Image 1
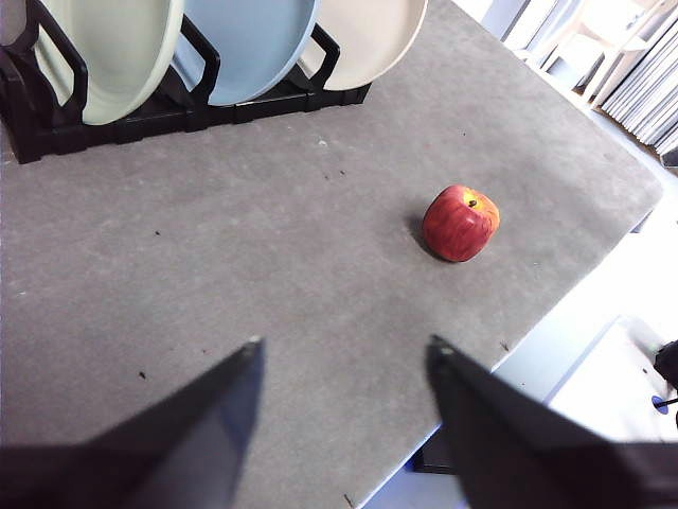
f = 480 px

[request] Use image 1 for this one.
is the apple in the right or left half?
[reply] right
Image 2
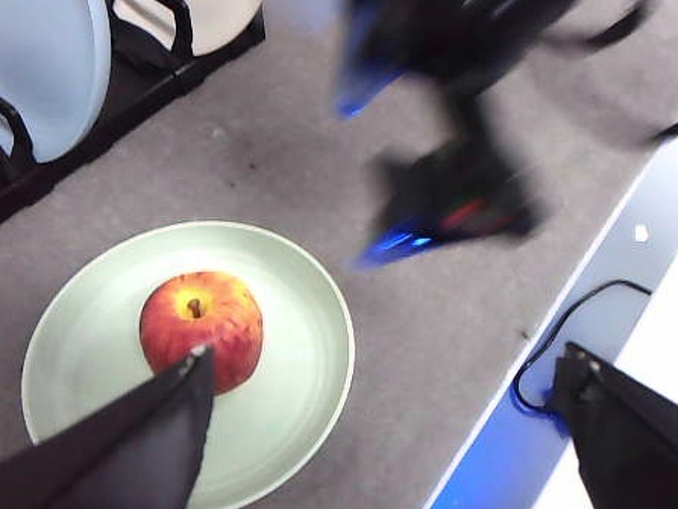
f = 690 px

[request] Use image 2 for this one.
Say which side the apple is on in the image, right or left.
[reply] left
